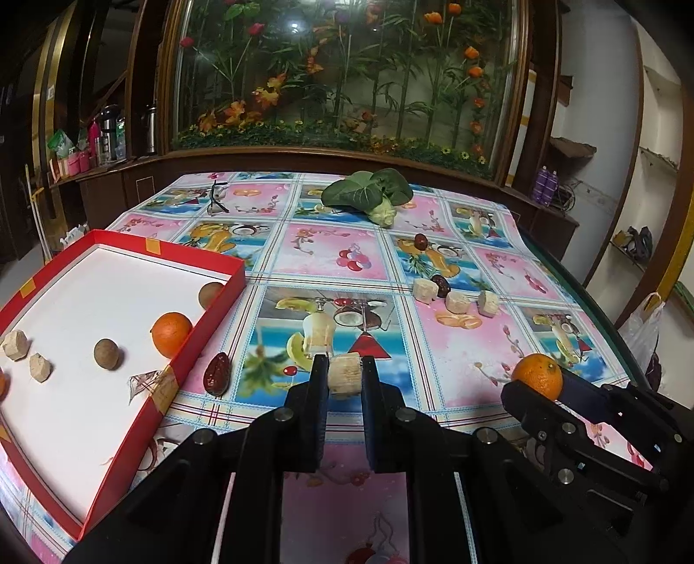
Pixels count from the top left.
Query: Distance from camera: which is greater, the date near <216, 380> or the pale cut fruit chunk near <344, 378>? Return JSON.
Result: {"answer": "date"}
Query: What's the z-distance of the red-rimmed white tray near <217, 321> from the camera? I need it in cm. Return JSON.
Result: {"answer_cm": 19.1}
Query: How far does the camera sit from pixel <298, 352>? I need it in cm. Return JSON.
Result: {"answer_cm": 18.7}
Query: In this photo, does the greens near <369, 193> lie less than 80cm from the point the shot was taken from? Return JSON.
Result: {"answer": true}
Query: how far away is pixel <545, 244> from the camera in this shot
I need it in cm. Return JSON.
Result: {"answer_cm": 115.7}
